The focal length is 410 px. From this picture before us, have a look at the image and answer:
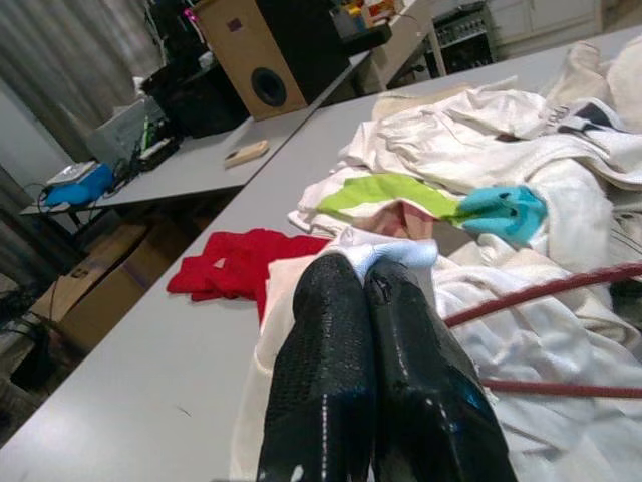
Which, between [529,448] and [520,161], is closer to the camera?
[529,448]

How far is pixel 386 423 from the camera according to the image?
6.1cm

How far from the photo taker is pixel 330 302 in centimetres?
7.2

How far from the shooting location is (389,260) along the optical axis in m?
0.093

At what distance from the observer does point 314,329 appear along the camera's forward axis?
67 mm

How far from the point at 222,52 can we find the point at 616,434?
3.727 ft

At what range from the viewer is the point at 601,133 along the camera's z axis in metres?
0.382

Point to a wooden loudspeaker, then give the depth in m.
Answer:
(266, 50), 1.005 m

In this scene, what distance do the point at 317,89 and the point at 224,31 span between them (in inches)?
10.81

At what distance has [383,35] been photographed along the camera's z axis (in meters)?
1.167

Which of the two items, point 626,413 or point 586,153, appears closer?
point 626,413

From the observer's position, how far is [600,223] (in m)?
0.299

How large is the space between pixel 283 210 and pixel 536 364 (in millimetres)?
516

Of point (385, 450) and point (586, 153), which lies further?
point (586, 153)

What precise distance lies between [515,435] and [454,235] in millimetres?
160

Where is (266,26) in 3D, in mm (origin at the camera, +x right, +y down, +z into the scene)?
(-130, -515, 953)

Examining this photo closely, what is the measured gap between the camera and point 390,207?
0.389 meters

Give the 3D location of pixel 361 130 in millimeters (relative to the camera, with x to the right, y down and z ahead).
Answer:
(63, -180, 641)
